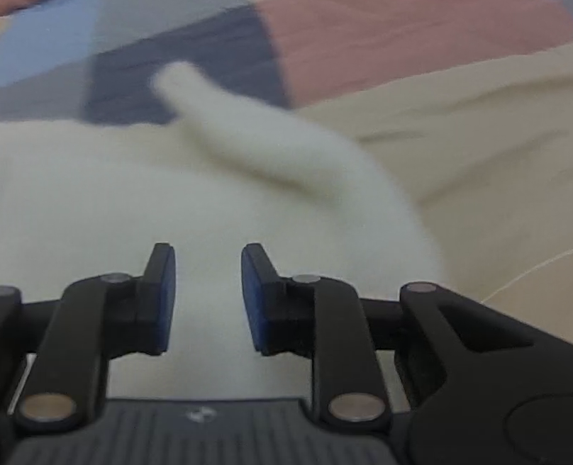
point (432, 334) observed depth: 3 inches.
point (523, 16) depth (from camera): 14 inches.
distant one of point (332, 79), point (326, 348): Point (332, 79).
